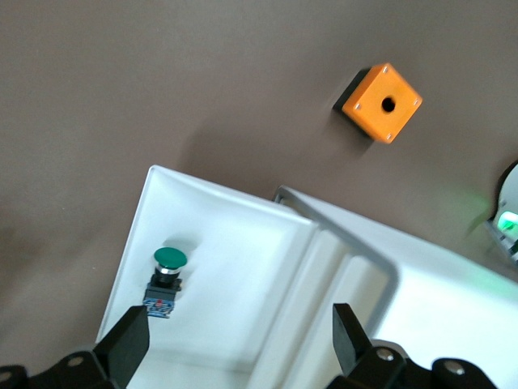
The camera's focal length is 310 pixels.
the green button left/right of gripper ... left
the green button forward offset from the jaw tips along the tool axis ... 19.5 centimetres
